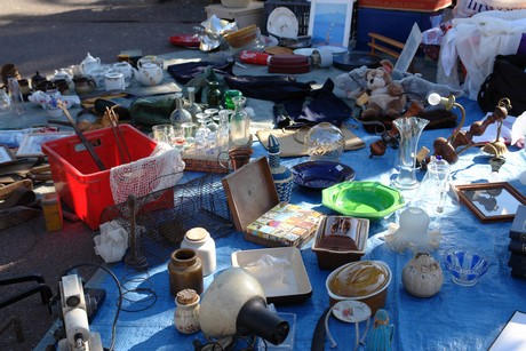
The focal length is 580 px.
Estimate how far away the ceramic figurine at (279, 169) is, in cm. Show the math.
Endpoints: (270, 134), (289, 200)
Real size ~ 32.8 cm
Size in the image = sqrt((289 - 270)**2 + (200 - 134)**2) = 69 px
Distance from the camera = focal length * real size / size in the image = 580 * 32.8 / 69 = 275.7 cm
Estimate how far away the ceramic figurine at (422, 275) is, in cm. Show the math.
Endpoints: (422, 252), (422, 297)
Real size ~ 16.8 cm
Size in the image = 297 - 252 = 45 px
Distance from the camera = focal length * real size / size in the image = 580 * 16.8 / 45 = 216.5 cm
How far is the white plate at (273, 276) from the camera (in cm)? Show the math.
Endpoints: (231, 266), (305, 266)
Real size ~ 29.2 cm
Size in the image = 305 - 231 = 74 px
Distance from the camera = focal length * real size / size in the image = 580 * 29.2 / 74 = 228.9 cm
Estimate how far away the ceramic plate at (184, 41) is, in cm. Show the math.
Endpoints: (168, 41), (199, 41)
Real size ~ 36.1 cm
Size in the image = 199 - 168 = 31 px
Distance from the camera = focal length * real size / size in the image = 580 * 36.1 / 31 = 675.4 cm
